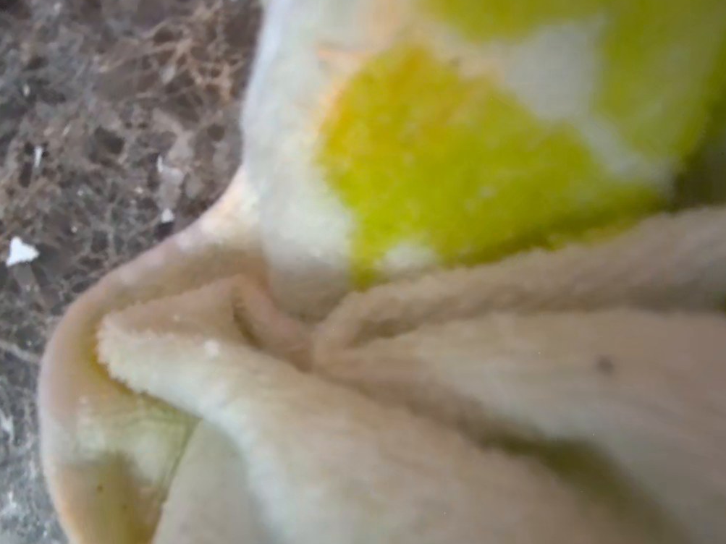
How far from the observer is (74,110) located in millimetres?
99

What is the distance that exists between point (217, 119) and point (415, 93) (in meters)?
0.053

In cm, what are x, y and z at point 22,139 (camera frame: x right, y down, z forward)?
(-7.9, -2.9, 9.9)

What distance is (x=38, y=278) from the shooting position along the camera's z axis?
0.330 feet

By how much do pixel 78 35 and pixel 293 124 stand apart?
0.230ft

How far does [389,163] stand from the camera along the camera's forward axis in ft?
0.216

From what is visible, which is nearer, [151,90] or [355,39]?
[355,39]

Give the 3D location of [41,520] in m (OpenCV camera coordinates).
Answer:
(-0.078, 0.057, 0.102)

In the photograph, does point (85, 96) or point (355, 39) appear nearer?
point (355, 39)

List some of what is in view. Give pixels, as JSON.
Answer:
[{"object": "bunched yellow-and-cream cloth", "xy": [494, 377]}]

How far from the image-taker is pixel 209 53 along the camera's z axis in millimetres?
100

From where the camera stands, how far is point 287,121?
0.216ft

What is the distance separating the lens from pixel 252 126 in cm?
6.8

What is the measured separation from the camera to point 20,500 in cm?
10.2

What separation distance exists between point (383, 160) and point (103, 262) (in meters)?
0.071

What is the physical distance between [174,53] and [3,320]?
7.1 centimetres

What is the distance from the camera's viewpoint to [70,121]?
0.100 m
